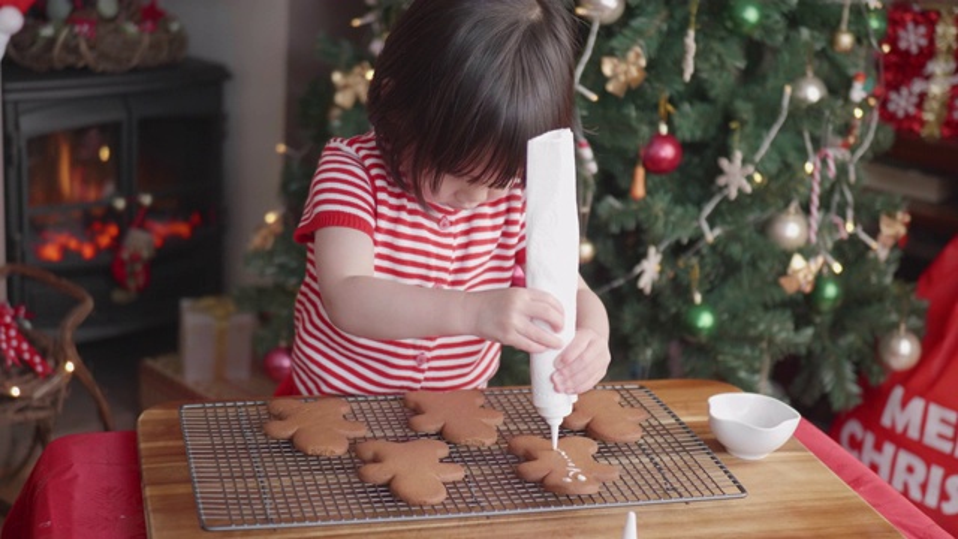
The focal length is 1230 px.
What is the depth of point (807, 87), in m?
2.266
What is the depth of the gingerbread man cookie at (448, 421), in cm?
133.3
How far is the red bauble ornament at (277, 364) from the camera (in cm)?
268.9
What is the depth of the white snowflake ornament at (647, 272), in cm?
229.1
